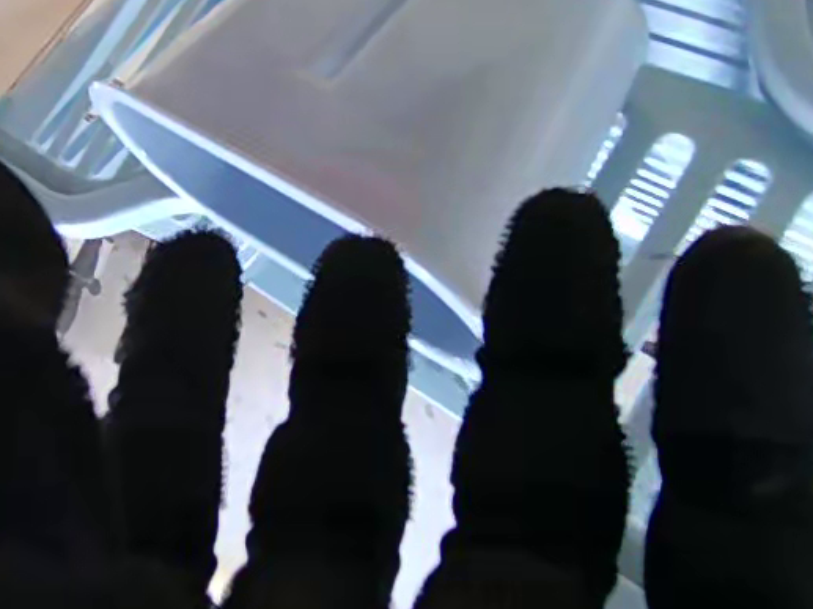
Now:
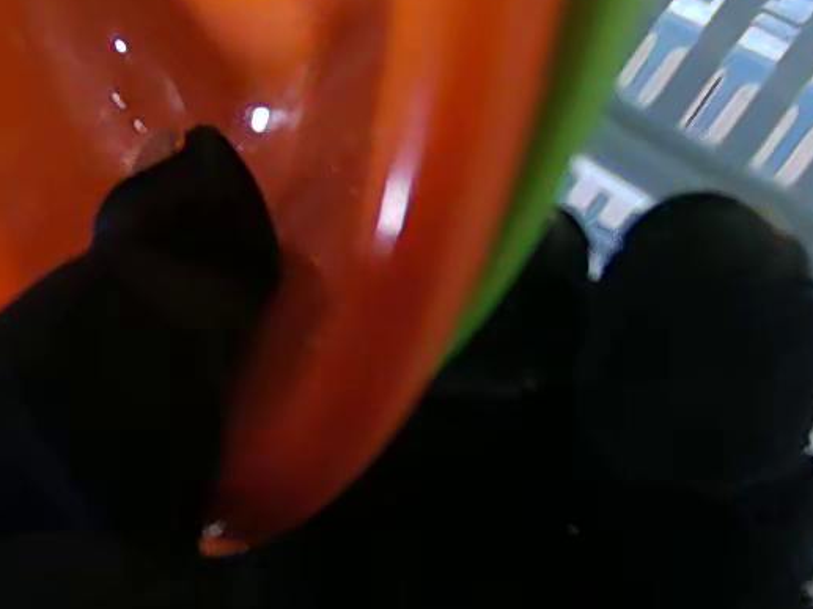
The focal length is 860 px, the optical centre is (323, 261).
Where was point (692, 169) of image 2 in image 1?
out of view
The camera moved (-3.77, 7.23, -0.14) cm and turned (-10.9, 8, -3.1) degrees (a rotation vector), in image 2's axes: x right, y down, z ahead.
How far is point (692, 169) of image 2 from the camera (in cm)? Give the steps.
Match in image 1: out of view, so can't triangulate
Depth by eye: about 22.2 cm
